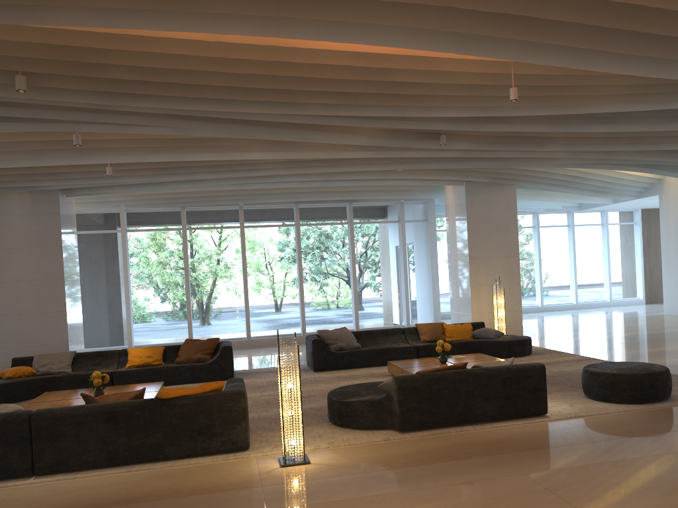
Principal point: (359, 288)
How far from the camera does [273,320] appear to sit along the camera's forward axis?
14.8m

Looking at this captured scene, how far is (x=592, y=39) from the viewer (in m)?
5.37

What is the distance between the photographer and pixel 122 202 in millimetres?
13689

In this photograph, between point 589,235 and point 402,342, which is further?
point 589,235

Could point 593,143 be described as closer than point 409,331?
Yes

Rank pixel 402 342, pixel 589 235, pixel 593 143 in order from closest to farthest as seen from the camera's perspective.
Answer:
1. pixel 593 143
2. pixel 402 342
3. pixel 589 235

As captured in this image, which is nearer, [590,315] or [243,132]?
[243,132]

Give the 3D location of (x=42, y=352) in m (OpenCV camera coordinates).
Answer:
(-6.05, 1.24, 11.19)

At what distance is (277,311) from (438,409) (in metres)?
9.37

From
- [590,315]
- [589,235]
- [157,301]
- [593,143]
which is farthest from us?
[589,235]

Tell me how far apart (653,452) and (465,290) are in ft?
28.3

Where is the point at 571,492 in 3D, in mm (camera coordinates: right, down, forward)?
(1508, 1459, 4183)

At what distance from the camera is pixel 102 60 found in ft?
18.0

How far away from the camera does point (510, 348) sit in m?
10.4

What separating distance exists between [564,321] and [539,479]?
43.3 feet

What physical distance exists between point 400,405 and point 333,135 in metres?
3.97

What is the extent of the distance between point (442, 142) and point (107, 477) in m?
6.24

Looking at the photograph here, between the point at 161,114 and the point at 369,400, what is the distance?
406 cm

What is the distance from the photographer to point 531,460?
4913mm

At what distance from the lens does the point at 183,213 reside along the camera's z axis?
14.1 m

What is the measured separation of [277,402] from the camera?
25.4ft

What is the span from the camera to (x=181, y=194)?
13.5m

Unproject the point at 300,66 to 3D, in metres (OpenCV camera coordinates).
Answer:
(-0.61, -2.33, 6.16)
